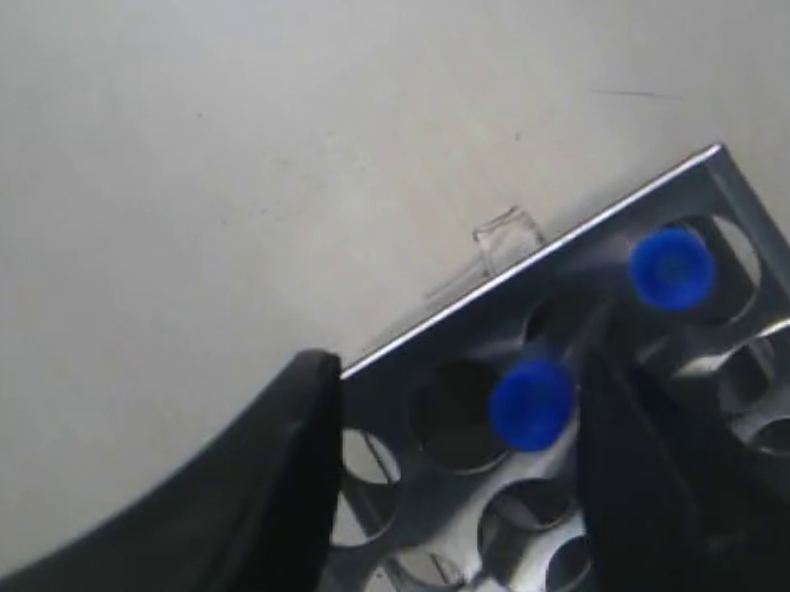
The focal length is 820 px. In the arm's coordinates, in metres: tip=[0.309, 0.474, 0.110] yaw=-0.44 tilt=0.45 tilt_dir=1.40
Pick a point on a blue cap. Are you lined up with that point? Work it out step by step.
Blue cap: at (533, 399)
Going straight down, the gripper lands at: (482, 374)
Gap right in the picture ≈ 0.010 m
Gap up in the picture ≈ 0.002 m
Picture right, in the arm's axes = (cos(yaw), sin(yaw)) = (cos(-0.44), sin(-0.44)) = (0.905, -0.426)
Picture up, in the arm's axes = (-sin(yaw), cos(yaw)) = (0.426, 0.905)
Move = gap right × picture right + gap up × picture up = 0.010 × (0.905, -0.426) + 0.002 × (0.426, 0.905) = (0.010, -0.002) m
New position = tip + move = (0.309, 0.474) + (0.010, -0.002) = (0.319, 0.472) m
Distance to move = √(0.010² + (-0.002)²) = 0.010 m
Lined up (within 0.02 m)? 0.010 < 0.02, so yes
